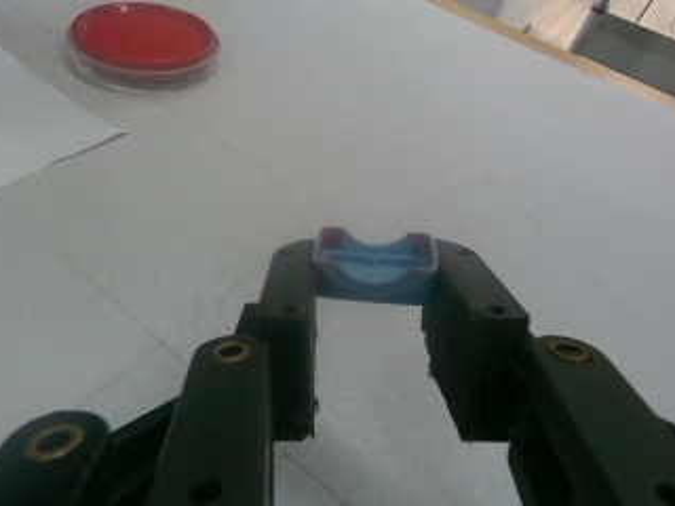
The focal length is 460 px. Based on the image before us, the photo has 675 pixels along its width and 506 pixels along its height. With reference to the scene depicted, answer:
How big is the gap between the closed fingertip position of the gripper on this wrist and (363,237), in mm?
87

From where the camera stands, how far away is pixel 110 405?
0.130m

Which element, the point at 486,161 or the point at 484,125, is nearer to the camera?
the point at 486,161

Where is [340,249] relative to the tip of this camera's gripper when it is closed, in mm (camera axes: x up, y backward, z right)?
(9, 26, -6)

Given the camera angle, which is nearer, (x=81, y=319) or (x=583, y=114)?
(x=81, y=319)

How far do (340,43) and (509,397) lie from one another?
308mm

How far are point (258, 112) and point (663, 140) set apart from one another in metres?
0.280

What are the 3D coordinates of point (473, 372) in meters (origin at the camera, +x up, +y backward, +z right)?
(-0.018, -0.070, 0.021)

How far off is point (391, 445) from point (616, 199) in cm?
20.5

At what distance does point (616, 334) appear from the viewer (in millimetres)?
188

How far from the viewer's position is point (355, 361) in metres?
0.157

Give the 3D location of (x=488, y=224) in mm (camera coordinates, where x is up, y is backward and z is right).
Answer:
(14, -221, 72)

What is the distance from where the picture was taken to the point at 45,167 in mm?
188

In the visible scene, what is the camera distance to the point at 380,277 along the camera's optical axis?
8.3cm

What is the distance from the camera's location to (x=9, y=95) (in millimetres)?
214

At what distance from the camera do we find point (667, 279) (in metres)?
0.219

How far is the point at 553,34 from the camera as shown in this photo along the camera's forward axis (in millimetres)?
2268

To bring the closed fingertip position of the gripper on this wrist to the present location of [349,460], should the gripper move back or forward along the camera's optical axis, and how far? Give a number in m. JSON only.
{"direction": "forward", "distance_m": 0.022}

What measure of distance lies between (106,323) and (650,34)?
5.696 feet

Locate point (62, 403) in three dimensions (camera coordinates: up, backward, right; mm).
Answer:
(-43, -128, -79)

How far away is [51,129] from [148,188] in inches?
2.32

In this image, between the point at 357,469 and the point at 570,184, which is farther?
the point at 570,184

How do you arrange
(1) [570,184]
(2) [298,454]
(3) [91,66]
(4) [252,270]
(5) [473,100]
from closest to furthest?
1. (2) [298,454]
2. (4) [252,270]
3. (3) [91,66]
4. (1) [570,184]
5. (5) [473,100]

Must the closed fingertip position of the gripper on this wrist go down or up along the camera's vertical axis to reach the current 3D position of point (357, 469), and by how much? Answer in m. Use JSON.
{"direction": "down", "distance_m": 0.054}

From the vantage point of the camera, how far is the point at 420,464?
13.7cm

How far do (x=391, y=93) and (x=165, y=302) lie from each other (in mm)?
199

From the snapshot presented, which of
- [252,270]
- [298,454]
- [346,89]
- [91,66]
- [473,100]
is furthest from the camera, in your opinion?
[473,100]
